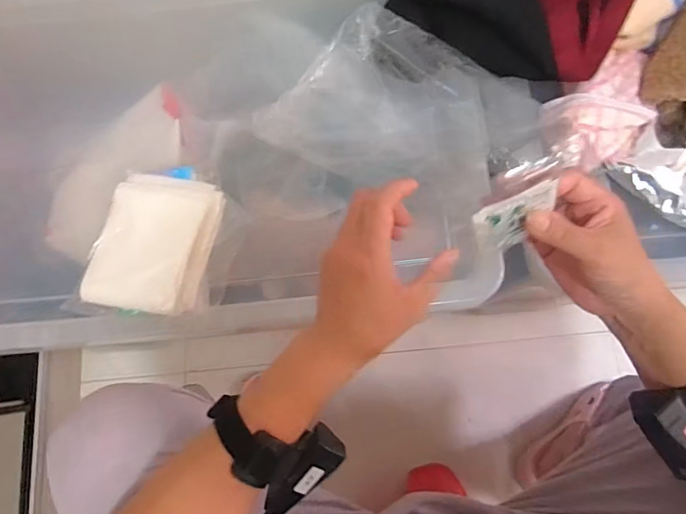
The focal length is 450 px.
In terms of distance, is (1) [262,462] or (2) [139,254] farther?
(2) [139,254]

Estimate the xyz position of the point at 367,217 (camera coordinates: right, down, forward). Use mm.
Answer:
(17, -27, 304)

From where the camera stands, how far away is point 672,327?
0.321m

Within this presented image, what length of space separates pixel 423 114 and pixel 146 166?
350 millimetres

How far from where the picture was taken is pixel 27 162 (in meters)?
0.599

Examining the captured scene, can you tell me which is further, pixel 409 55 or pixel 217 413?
pixel 409 55

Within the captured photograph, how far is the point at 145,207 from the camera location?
43.0cm

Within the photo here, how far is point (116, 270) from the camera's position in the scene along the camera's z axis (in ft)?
1.363

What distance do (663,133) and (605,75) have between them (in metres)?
0.095

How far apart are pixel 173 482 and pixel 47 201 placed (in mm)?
488

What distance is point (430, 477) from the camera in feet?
2.531

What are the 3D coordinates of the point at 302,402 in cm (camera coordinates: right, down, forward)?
(-2.8, 10.2, 31.4)

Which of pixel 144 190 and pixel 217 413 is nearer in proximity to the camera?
pixel 217 413

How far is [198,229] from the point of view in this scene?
43.0cm

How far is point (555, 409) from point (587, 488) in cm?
33.6

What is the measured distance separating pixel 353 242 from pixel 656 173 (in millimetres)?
386

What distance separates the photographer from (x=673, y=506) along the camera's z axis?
41.9 centimetres

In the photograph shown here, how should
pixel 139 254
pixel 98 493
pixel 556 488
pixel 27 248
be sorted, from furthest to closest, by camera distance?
pixel 27 248, pixel 556 488, pixel 139 254, pixel 98 493

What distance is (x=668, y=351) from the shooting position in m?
0.323

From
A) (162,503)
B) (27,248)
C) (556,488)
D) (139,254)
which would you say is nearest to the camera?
(162,503)

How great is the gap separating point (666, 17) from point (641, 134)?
12.1cm

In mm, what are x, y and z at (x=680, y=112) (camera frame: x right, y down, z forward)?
(375, -161, 493)

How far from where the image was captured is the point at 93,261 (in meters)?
0.425
